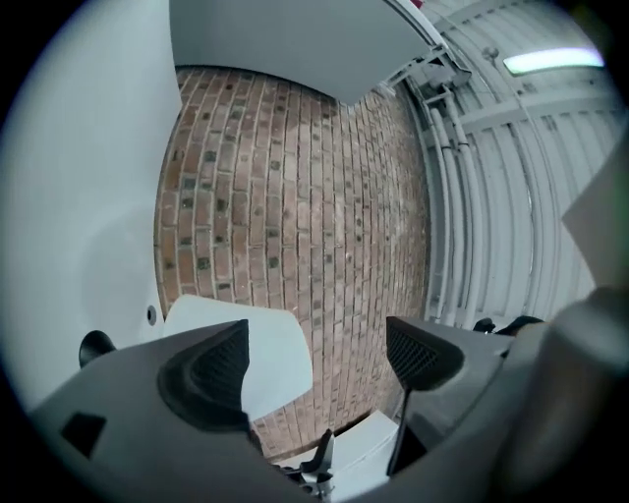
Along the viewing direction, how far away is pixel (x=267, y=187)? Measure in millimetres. 497 millimetres
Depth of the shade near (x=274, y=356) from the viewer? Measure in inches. 6.0 inches
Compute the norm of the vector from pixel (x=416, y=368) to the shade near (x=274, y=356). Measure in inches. 6.3 inches
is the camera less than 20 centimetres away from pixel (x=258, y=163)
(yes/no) No
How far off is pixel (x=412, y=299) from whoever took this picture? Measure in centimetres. 102.3 centimetres
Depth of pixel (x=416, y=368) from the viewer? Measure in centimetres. 4.9 centimetres
